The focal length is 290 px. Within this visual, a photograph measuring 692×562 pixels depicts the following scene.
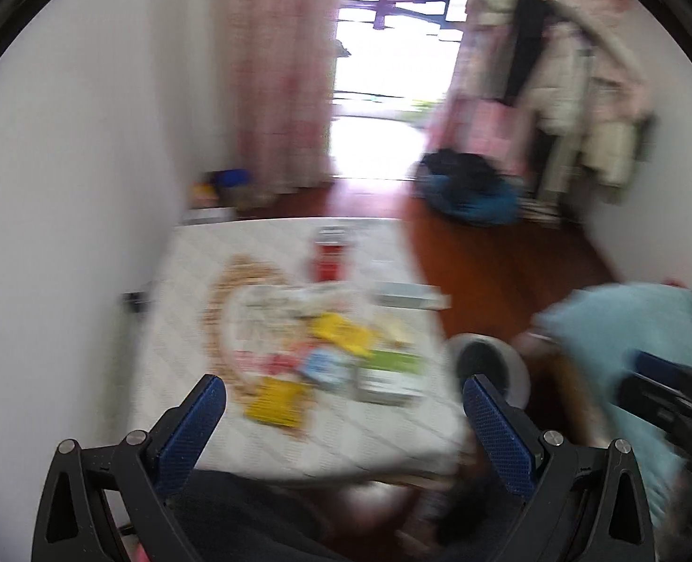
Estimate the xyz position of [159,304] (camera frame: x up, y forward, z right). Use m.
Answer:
(-0.044, 0.489, -0.373)

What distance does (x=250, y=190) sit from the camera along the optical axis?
1.32 metres

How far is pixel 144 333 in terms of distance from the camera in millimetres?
445

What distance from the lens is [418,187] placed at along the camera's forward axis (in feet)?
5.27

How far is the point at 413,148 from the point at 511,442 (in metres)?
2.35

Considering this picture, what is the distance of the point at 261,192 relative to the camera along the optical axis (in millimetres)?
1324

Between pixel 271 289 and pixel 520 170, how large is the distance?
1.86m

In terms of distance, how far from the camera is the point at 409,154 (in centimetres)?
198.1

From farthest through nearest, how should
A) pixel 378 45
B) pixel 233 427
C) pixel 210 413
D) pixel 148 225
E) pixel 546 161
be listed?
1. pixel 378 45
2. pixel 546 161
3. pixel 148 225
4. pixel 233 427
5. pixel 210 413

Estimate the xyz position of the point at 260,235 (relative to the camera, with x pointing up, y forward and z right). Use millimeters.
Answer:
(106, 642, -197)

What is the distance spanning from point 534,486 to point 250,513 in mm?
371

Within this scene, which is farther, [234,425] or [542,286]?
[542,286]

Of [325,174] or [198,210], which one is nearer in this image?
[198,210]

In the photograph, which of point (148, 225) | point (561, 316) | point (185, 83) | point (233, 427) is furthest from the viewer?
point (185, 83)

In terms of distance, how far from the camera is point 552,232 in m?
1.59

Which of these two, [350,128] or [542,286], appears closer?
[542,286]

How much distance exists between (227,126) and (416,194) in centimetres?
112.2

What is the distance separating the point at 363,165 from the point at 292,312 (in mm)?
1498

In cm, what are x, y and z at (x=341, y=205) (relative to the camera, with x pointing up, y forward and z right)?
(38.7, 145.0, -2.1)

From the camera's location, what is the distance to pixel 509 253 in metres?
1.37

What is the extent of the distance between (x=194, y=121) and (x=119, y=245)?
2.692 ft

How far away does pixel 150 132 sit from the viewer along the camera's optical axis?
2.296 ft

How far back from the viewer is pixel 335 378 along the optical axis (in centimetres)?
41.4
